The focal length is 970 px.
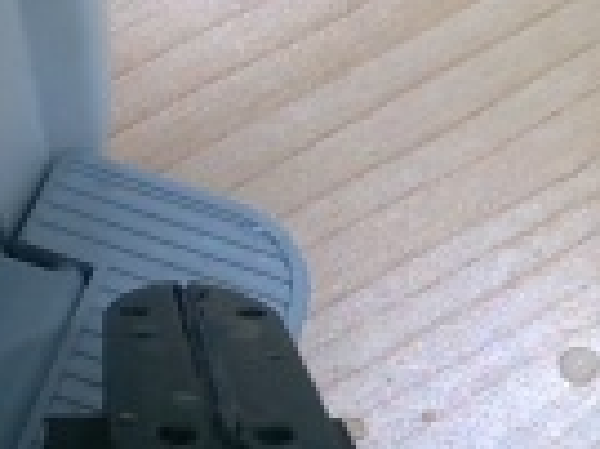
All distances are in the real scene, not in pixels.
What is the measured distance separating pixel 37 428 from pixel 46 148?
0.04m

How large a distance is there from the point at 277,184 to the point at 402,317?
0.094 ft

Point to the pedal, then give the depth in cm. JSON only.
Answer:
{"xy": [153, 242], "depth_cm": 12.9}

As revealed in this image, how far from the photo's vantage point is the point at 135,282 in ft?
0.41

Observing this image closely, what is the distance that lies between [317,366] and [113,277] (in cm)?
3.1

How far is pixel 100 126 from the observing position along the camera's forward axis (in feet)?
0.45

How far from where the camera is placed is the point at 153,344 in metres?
0.09

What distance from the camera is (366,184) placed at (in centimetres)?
15.3

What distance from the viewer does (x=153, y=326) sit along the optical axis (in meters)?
0.09

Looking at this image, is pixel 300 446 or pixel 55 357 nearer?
pixel 300 446

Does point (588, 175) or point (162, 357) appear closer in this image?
point (162, 357)

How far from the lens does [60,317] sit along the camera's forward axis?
0.397 ft

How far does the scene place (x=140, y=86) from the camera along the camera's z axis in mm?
162

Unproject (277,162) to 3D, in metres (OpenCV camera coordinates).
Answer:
(-0.004, -0.009, 0.155)

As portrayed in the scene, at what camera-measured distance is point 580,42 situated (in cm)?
17.2

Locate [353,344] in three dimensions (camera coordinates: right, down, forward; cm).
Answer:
(0.7, 1.7, 13.7)

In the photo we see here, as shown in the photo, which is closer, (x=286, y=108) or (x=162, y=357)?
(x=162, y=357)
